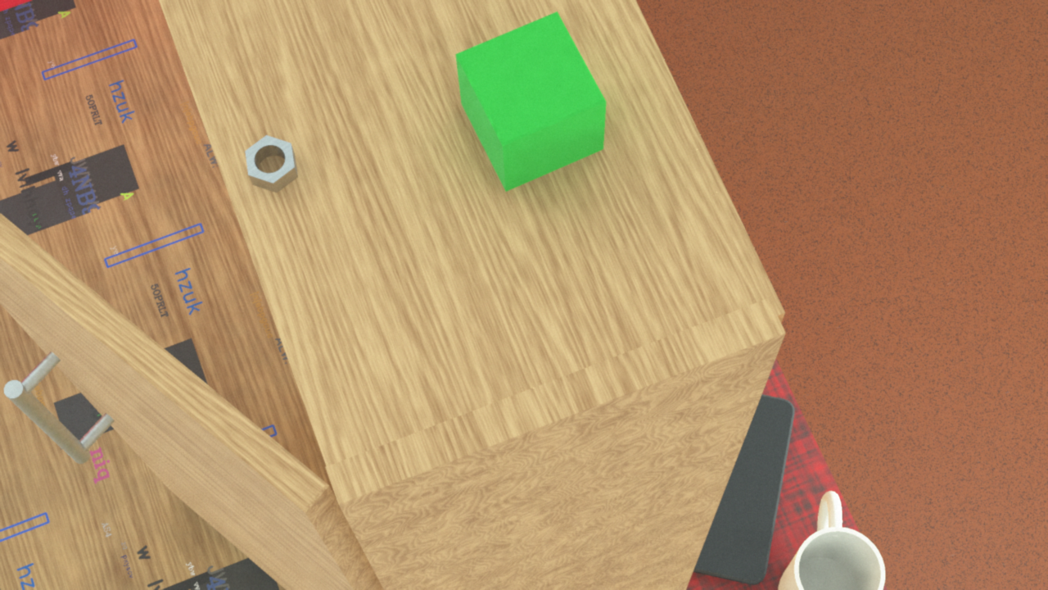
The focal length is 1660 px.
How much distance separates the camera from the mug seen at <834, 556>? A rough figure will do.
about 1.3m
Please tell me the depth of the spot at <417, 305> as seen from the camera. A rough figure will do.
about 0.7m
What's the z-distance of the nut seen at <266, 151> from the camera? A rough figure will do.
about 0.7m
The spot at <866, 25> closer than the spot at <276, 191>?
nope
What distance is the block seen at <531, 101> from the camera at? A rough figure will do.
about 0.7m
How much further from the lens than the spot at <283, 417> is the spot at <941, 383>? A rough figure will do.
about 0.9m
